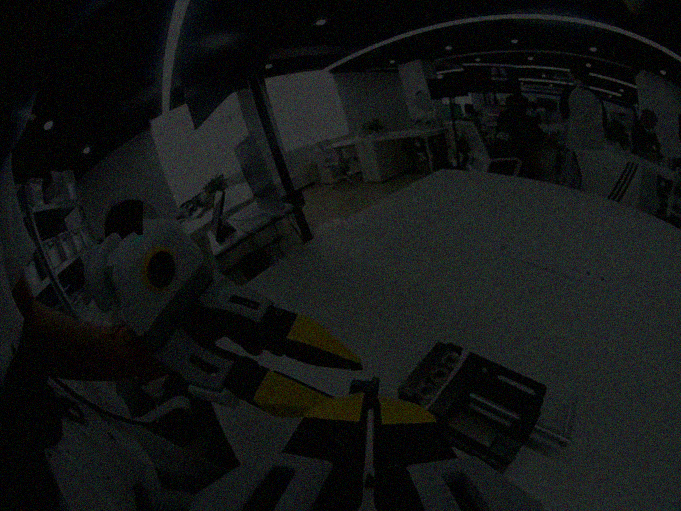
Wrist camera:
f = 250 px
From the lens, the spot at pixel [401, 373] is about 28.6 centimetres away.
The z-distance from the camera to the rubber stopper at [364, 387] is 11.4 centimetres.
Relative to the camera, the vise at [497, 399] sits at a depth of 18.6 centimetres.
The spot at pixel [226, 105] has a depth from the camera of 324.8 centimetres.
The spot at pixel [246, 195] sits 208.7 centimetres from the camera.
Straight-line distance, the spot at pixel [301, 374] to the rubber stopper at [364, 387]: 25.0 centimetres.
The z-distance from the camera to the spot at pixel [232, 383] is 11.9 centimetres.
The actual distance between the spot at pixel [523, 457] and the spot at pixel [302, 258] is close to 61.4 centimetres.
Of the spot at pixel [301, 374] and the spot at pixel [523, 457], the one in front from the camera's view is the spot at pixel [523, 457].
